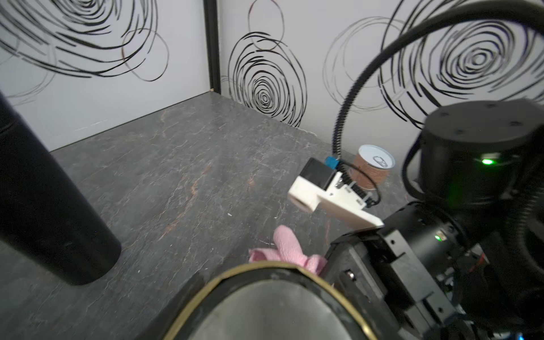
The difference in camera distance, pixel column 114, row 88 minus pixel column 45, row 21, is 12cm.
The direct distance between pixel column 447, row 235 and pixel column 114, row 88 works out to 67cm.
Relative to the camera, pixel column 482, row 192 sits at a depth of 13cm.
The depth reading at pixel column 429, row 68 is 40cm.
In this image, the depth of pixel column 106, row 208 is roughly 32cm.
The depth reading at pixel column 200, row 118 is 55cm.
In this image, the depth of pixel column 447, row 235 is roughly 15cm.
